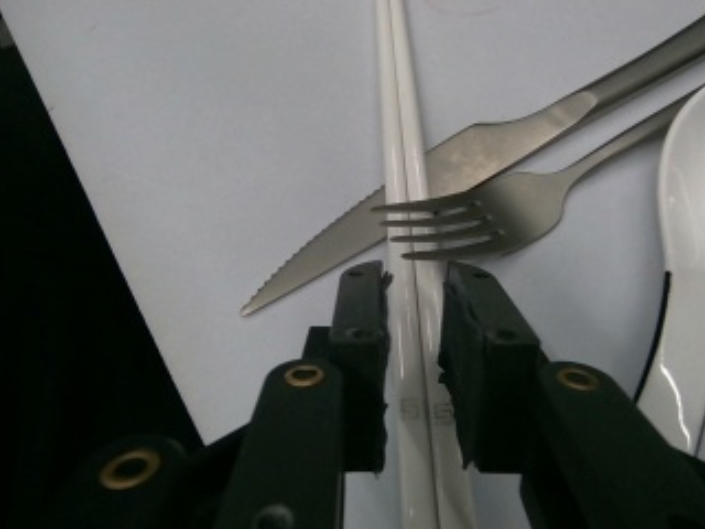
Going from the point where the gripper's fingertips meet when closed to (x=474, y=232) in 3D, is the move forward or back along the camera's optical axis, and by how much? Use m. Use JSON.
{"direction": "forward", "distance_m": 0.028}

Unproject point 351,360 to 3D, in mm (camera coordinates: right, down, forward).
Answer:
(0, 14, 72)

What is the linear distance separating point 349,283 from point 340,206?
0.066 m

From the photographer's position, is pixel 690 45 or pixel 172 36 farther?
pixel 172 36

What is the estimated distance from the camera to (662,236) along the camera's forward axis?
12.7 centimetres

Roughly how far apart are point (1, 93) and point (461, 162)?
0.278 m

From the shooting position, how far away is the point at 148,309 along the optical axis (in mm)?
147

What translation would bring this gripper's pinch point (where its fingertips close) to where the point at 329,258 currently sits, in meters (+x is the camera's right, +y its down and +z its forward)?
(-0.019, -0.008, 0.033)

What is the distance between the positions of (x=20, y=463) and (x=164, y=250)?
4.59 inches

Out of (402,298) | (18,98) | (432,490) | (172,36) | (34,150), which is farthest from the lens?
(18,98)

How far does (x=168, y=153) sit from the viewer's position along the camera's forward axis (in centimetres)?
17.5

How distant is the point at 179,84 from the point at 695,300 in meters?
0.189

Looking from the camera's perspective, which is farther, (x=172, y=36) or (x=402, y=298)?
(x=172, y=36)

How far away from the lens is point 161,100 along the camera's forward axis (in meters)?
0.188

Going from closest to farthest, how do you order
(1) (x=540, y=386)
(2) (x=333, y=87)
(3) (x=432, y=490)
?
1. (1) (x=540, y=386)
2. (3) (x=432, y=490)
3. (2) (x=333, y=87)

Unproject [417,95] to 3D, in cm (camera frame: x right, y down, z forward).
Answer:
(2.3, -6.0, 17.0)

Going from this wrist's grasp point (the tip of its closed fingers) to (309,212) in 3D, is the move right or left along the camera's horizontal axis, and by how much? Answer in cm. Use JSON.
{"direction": "left", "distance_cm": 2.6}

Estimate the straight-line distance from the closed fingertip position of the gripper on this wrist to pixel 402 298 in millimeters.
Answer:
8

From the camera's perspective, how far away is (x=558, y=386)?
0.063 meters

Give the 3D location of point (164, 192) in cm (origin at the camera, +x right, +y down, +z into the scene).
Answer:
(-6.5, -2.5, 16.7)

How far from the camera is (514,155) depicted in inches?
5.99

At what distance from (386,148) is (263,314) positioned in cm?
6.8

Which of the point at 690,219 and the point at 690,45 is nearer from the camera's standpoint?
the point at 690,219

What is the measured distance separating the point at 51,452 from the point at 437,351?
17.6 centimetres

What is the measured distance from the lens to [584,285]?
0.131m

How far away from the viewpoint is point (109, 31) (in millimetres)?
212

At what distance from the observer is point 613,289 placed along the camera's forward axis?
0.422ft
